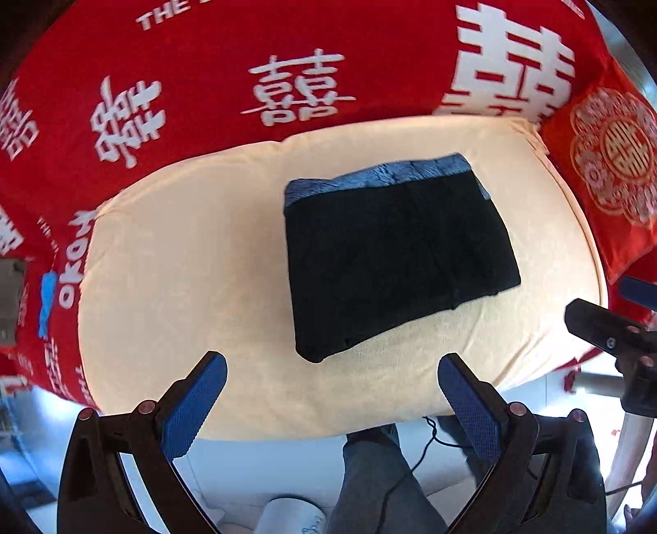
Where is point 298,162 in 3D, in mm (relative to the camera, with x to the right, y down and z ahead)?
(-57, -208, 420)

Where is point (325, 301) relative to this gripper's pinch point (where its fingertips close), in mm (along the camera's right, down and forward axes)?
(-5, -11, 140)

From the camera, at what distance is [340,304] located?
0.879 ft

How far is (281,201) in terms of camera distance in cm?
40.0

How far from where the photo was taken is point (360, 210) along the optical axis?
0.288 m

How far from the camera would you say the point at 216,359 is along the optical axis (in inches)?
3.95

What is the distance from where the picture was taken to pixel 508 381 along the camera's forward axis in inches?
11.84

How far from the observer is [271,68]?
11.74 inches

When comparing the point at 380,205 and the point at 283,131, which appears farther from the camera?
the point at 283,131

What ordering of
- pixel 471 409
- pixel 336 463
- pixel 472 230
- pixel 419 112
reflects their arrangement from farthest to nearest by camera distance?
pixel 336 463
pixel 419 112
pixel 472 230
pixel 471 409

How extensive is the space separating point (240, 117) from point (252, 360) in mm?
420

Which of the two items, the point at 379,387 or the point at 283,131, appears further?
the point at 283,131

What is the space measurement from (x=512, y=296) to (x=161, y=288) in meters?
0.569

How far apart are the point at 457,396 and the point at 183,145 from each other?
1.852 ft

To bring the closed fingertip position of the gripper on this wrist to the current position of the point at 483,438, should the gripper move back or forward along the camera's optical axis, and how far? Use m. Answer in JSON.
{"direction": "back", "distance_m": 0.068}

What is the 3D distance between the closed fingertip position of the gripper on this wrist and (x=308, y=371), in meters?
0.216

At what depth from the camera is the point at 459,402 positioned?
3.38 inches

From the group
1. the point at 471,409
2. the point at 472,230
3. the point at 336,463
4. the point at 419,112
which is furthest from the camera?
the point at 336,463

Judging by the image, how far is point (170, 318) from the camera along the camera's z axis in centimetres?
35.4

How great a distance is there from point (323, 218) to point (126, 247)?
433 mm

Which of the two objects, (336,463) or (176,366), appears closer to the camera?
(176,366)

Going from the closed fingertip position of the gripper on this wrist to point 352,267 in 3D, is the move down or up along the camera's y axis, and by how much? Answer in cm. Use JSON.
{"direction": "up", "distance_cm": 4.7}

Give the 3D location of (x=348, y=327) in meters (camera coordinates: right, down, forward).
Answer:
(0.019, 0.052, 0.264)

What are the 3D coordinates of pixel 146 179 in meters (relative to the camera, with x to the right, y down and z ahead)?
(-0.425, -0.228, 0.436)

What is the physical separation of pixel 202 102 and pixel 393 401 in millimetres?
571

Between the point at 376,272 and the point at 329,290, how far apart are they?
5.4 cm

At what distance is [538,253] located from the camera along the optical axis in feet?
1.045
